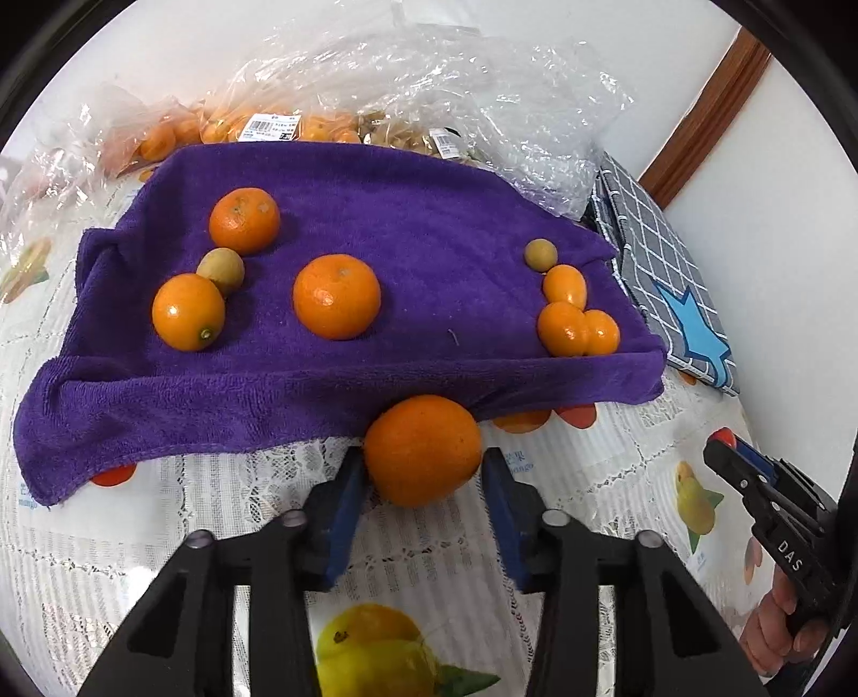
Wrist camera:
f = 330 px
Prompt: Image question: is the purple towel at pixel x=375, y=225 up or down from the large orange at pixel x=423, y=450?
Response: up

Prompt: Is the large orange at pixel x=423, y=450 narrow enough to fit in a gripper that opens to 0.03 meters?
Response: No.

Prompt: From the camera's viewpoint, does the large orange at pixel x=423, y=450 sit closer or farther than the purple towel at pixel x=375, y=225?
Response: closer

